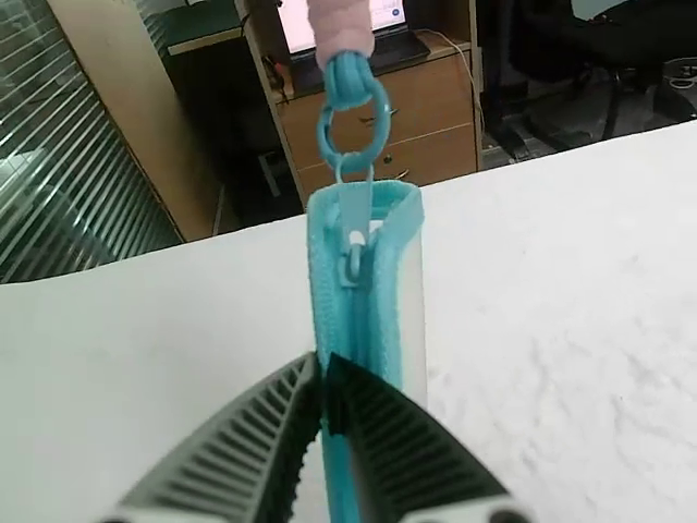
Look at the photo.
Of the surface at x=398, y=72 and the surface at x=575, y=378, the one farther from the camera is the surface at x=398, y=72.
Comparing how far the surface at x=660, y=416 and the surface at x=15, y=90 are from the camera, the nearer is the surface at x=660, y=416.
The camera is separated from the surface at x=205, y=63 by 190.5 cm.
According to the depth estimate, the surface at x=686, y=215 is 38.7 cm from the camera.
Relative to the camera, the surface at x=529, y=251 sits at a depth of 41.0 cm.
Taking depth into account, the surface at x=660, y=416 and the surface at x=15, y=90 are 106.1 cm apart.
